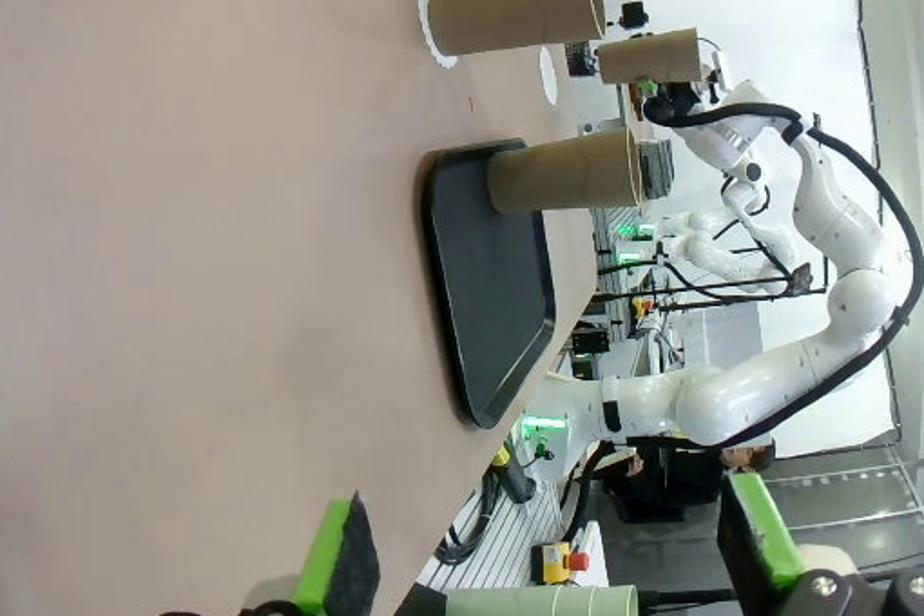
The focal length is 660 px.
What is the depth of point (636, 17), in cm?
216.7
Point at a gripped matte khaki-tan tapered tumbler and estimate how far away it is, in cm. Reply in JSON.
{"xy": [548, 2], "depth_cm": 54.5}
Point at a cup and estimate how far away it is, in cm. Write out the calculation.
Pixel: (660, 57)
Edge pixels: (598, 57), (698, 55)
Span in the image = sqrt((698 - 598)**2 + (57 - 55)**2) = 100 px
Physical span ~ 15.4 cm
Depth = focal length * physical span / span in the image = 660 * 15.4 / 100 = 101.6 cm
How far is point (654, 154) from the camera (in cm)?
269.8
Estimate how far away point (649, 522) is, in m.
3.908
